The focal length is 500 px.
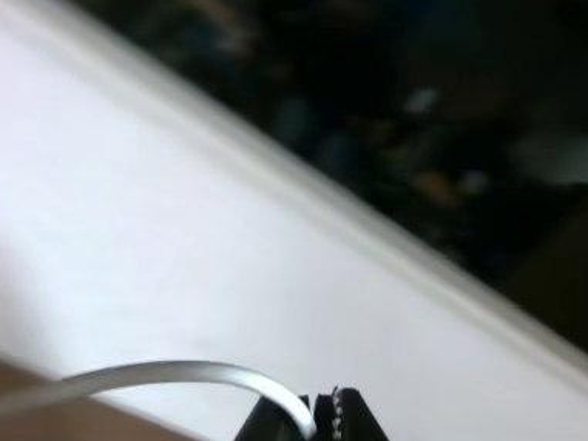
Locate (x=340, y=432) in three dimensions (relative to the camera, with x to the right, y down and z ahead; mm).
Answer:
(7, 33, 76)

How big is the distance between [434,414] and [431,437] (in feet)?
0.153

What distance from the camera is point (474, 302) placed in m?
0.566

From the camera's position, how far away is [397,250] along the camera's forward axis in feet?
1.759

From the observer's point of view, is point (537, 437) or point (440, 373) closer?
point (440, 373)

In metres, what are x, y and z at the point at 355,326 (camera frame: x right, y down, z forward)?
(0.071, 0.121, 0.569)

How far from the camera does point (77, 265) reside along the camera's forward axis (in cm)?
52.5

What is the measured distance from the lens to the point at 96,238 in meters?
0.510

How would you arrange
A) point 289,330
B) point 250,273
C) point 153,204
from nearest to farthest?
point 153,204
point 250,273
point 289,330

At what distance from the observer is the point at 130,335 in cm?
57.0

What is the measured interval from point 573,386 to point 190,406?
0.494m

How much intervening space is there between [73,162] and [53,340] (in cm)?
22.6

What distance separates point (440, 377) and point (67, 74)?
521 mm

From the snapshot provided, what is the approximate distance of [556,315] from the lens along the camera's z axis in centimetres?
67.4

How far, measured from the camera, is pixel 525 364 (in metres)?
0.604

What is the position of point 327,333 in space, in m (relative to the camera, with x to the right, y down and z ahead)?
(0.039, 0.131, 0.573)

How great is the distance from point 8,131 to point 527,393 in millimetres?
656

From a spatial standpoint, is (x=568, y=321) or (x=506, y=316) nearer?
(x=506, y=316)

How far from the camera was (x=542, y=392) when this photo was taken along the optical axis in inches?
24.68

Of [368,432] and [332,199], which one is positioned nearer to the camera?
[368,432]

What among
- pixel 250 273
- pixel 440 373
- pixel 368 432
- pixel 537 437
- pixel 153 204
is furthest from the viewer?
pixel 537 437

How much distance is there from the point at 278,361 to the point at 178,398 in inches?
5.53

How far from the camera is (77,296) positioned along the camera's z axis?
544 millimetres
